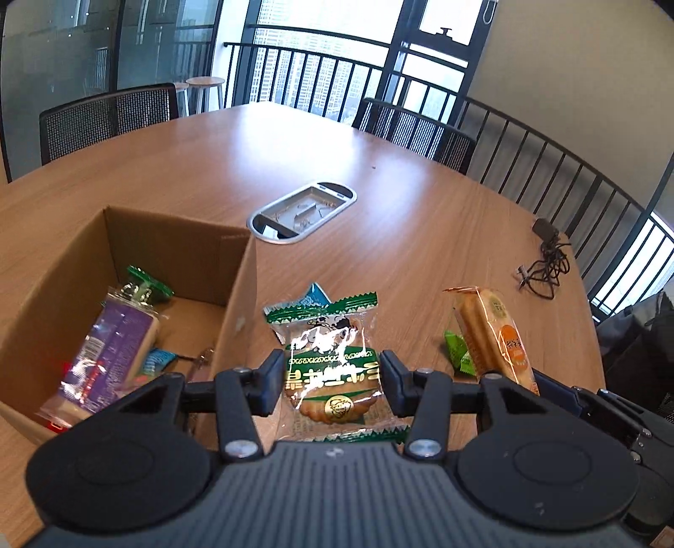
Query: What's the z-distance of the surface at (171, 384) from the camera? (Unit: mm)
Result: ~87 millimetres
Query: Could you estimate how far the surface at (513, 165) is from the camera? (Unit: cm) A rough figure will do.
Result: ~140 centimetres
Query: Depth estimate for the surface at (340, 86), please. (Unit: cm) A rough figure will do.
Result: ~168 centimetres
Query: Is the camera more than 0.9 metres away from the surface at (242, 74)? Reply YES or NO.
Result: YES
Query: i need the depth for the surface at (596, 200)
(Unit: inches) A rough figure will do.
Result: ~47 inches
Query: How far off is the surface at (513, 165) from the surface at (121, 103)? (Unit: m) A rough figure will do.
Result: ~1.76 metres
